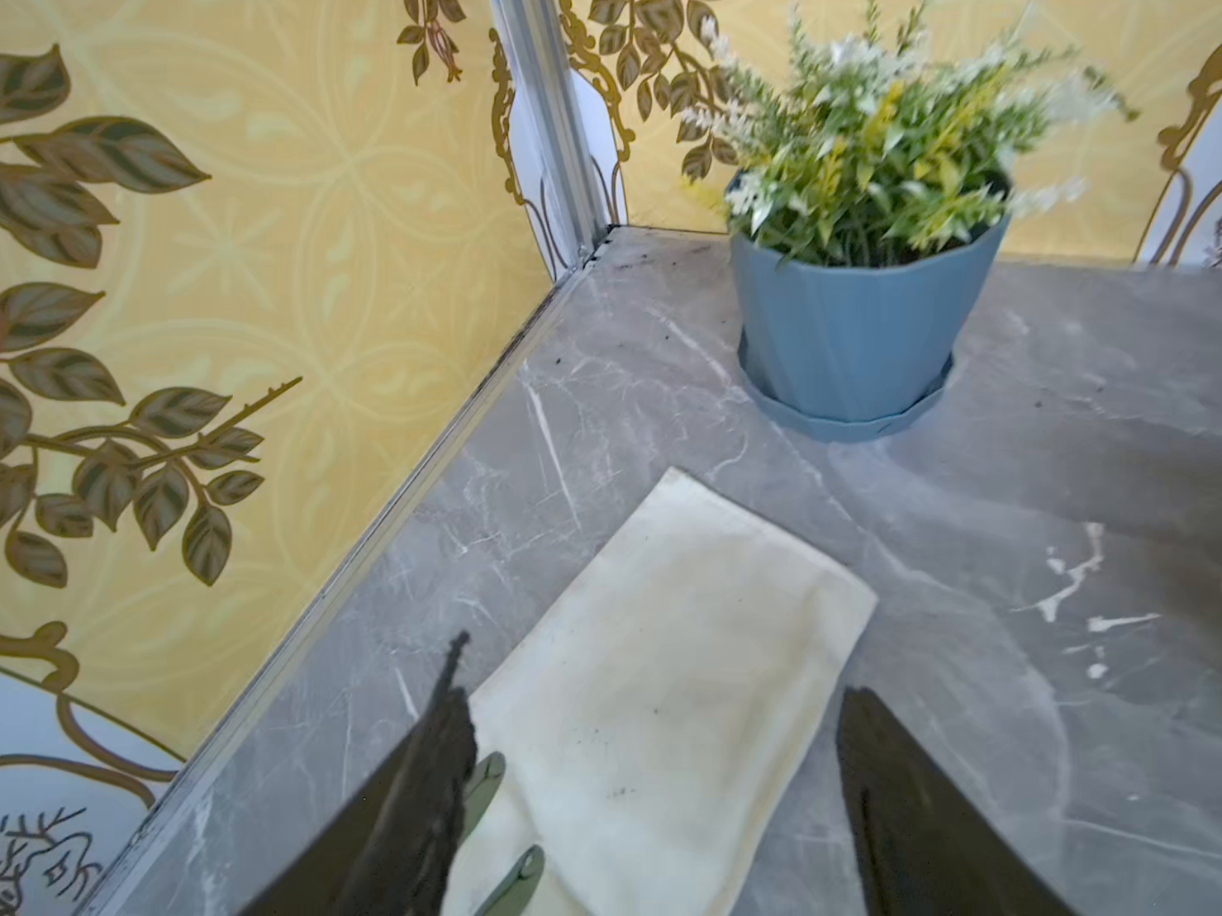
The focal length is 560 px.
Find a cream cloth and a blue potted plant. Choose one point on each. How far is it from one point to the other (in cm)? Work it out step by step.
Cream cloth: at (651, 707), depth ≈ 24.4 cm
Blue potted plant: at (871, 198), depth ≈ 23.3 cm
Gap in the image plane ≈ 22.5 cm
Depth gap = 24.4 − 23.3 = 1.1 cm
Total distance = √(gap in the image plane² + depth gap²) = √(22.5² + 1.1²) = 22.5 cm
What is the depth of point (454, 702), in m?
0.090
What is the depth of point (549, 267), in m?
0.561
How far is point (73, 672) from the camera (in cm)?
26.6
